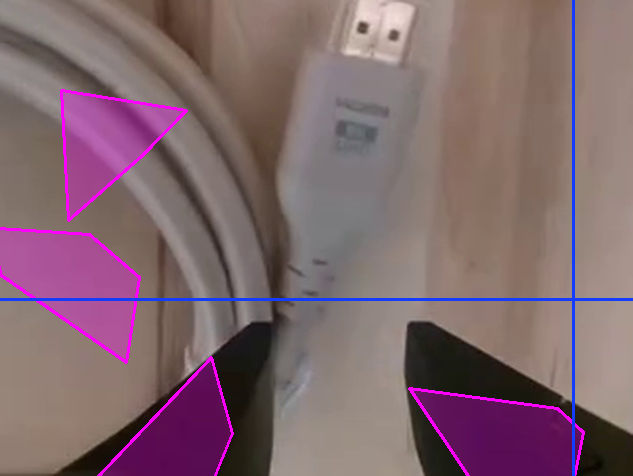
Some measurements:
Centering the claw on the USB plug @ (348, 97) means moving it 0.0 cm to the right and 4.2 cm up.
